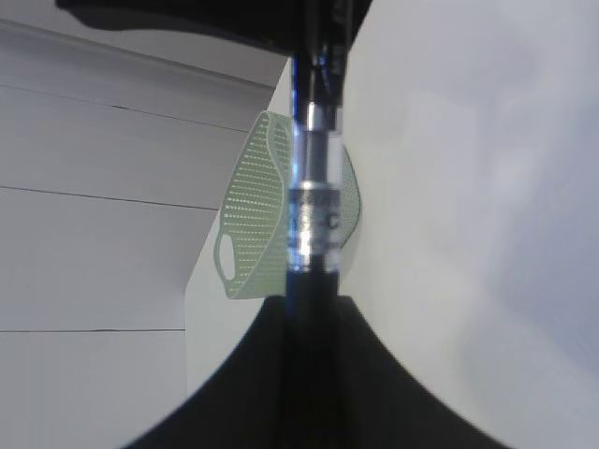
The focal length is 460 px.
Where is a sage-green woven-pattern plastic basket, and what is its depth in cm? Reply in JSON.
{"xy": [255, 205], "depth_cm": 60.8}
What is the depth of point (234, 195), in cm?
59.7
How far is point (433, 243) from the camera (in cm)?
36.1
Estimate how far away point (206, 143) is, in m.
1.545
